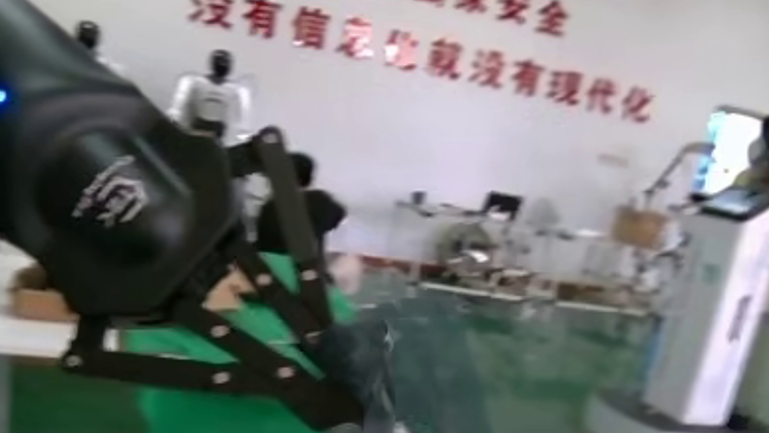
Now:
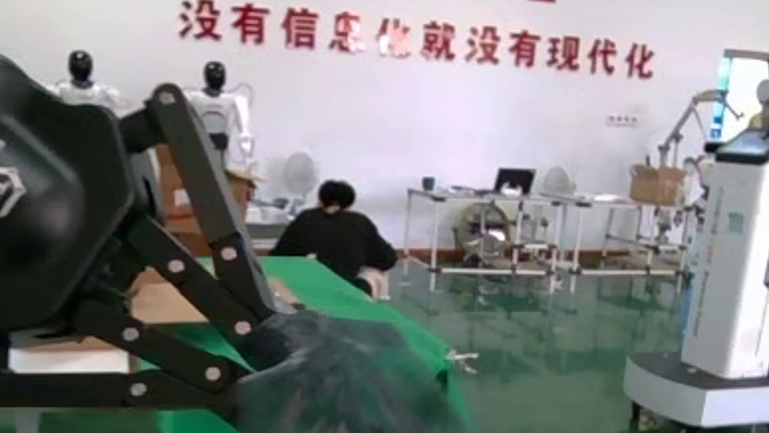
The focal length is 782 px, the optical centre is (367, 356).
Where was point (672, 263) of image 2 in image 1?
[644, 304]
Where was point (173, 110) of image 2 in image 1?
[273, 148]
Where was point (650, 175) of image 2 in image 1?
[634, 217]
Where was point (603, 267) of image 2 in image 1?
[577, 300]
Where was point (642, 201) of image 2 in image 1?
[623, 241]
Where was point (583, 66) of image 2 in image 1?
[581, 102]
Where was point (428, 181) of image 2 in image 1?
[418, 195]
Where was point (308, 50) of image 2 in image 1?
[315, 50]
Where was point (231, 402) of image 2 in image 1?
[298, 397]
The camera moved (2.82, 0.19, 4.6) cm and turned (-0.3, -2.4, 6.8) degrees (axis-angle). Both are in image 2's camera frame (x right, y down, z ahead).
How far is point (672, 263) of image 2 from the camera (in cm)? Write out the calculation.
Same point in image 1: (644, 304)
Lens distortion: small
With the camera's turn undone = (644, 304) rotated by (0.3, 2.4, -6.8) degrees = (673, 264)
Shift in x = 673 - 672 = 1 px, too small to triangulate
Depth: about 561.3 cm
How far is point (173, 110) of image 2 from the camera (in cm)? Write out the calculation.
Same point in image 1: (273, 148)
Lens distortion: small
With the camera's turn undone = (273, 148) rotated by (0.3, 2.4, -6.8) degrees = (282, 155)
Shift in x = 282 - 173 = 109 px
Pixels from centre = 282 - 367 = -85 px
Depth = (focal length * move right - pixels from centre * move ahead) / shift = (782 * 2.82 - (-85) * 4.6) / 109 = (2205.24 - (-391)) / 109 = 2596.24 / 109 = 23.8 cm
